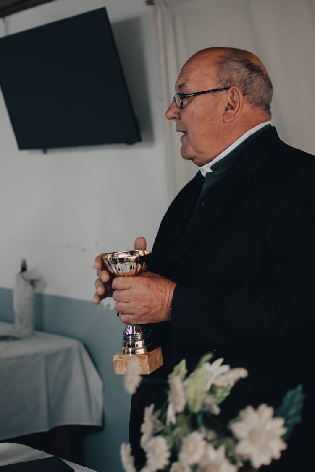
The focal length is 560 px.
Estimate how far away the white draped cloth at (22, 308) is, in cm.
311.1
